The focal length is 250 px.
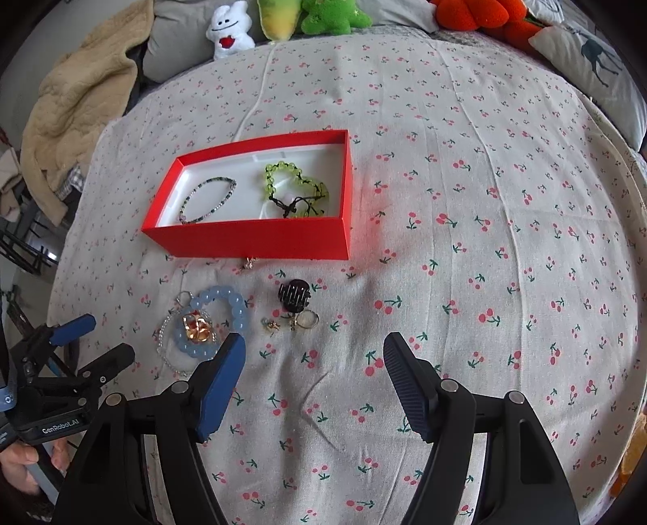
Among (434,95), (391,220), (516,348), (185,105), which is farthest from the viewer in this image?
(185,105)

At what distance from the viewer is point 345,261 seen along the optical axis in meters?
0.193

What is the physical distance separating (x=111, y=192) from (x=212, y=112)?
0.247 metres

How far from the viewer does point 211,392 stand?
0.072 meters

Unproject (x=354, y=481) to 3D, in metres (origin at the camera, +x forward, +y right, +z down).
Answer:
(0.120, 0.025, 0.139)

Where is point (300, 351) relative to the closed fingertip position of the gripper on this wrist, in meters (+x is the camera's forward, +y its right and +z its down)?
(0.043, -0.013, 0.021)

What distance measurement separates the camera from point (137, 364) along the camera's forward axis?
189 mm

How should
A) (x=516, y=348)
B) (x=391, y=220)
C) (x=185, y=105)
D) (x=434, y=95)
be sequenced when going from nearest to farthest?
(x=516, y=348)
(x=391, y=220)
(x=434, y=95)
(x=185, y=105)

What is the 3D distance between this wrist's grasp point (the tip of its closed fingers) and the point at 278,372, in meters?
0.061

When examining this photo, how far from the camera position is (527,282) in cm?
14.8

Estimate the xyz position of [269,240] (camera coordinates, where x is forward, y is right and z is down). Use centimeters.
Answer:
(18.0, -3.4, -2.3)

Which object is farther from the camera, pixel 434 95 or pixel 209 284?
pixel 434 95

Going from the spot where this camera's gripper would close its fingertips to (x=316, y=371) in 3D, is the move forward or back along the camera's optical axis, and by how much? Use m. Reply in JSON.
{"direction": "forward", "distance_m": 0.034}

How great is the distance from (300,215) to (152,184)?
27.3 cm

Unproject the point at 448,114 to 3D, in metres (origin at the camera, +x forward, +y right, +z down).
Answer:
(0.235, 0.167, -0.200)

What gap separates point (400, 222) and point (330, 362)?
12.3cm

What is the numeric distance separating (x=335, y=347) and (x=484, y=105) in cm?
36.9

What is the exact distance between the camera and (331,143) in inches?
7.56

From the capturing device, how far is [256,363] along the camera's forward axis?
0.176m

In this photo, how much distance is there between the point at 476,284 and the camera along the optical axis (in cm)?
16.0

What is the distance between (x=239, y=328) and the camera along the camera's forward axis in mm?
190

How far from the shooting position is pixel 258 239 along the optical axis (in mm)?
180

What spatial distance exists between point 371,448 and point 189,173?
0.292 metres

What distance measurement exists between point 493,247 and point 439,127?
156 mm

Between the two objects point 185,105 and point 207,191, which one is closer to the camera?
point 207,191

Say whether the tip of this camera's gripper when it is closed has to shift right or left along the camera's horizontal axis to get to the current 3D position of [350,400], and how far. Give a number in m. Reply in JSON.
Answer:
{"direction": "right", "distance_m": 0.021}
